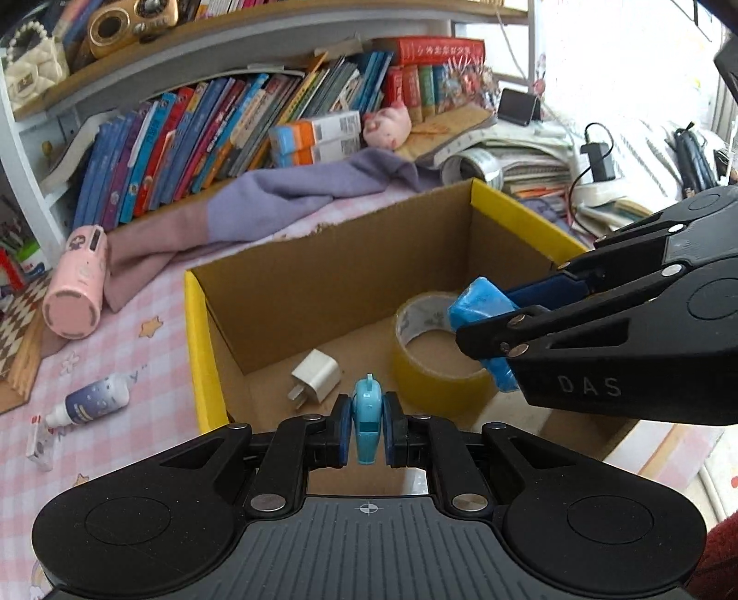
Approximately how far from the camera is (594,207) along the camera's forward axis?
403 mm

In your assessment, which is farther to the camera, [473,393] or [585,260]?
[473,393]

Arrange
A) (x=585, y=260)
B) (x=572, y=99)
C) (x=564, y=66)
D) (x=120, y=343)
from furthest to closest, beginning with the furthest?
(x=572, y=99)
(x=564, y=66)
(x=120, y=343)
(x=585, y=260)

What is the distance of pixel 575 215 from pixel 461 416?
369mm

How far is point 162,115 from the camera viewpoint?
40.9 centimetres

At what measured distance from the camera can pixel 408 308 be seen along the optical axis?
27.3cm

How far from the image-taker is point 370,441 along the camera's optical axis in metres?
0.13

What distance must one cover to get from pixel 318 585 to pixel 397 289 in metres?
0.27

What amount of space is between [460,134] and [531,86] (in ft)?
0.91

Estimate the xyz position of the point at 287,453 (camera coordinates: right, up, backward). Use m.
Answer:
(-0.020, -0.033, -0.078)

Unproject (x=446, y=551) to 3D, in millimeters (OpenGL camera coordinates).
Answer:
(13, -39, -47)

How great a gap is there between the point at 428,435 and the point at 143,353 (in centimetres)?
35.0

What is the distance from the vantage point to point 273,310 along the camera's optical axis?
10.18 inches

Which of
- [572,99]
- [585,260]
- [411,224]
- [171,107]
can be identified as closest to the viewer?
[585,260]

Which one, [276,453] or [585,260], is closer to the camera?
[276,453]

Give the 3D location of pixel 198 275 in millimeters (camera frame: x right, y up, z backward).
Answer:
(-118, 29, -213)

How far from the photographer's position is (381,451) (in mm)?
235

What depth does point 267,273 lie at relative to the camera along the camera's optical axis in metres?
0.24

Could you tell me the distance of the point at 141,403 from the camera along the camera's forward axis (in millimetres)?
274

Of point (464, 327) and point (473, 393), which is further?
point (473, 393)

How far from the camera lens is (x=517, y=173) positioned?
0.45m

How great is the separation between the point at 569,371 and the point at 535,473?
0.093ft

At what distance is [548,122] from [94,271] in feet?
2.64
